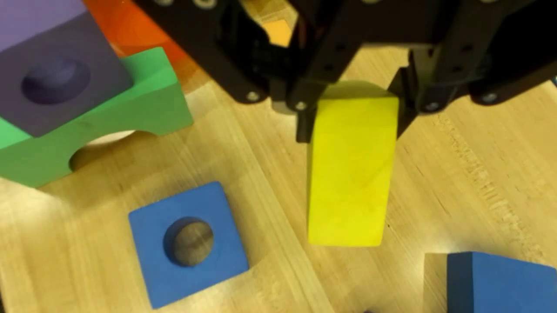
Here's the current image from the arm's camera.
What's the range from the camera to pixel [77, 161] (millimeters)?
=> I'd estimate 261 mm.
